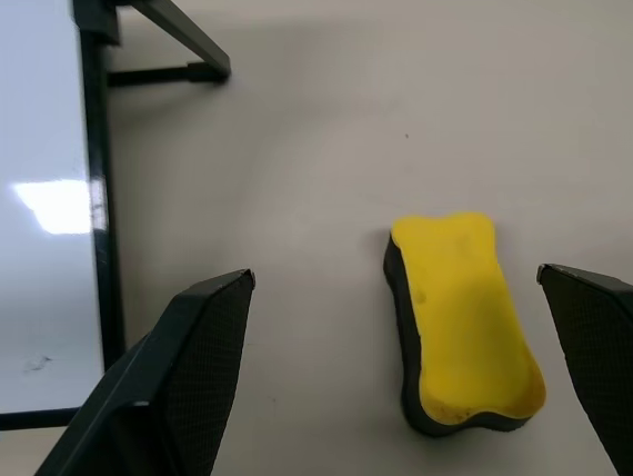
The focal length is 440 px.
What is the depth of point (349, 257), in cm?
16.0
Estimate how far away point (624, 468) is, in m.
0.072
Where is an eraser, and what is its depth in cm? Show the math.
Location: (464, 318)
Edge pixels: (449, 215), (477, 426)
Size in the image = √((477 − 449)² + (426 − 215)²) = 213 px
Physical size ≈ 6.7 cm
Distance from the camera = focal length × physical size / size in the image = 440 × 6.7 / 213 = 13.8 cm
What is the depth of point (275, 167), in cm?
17.4
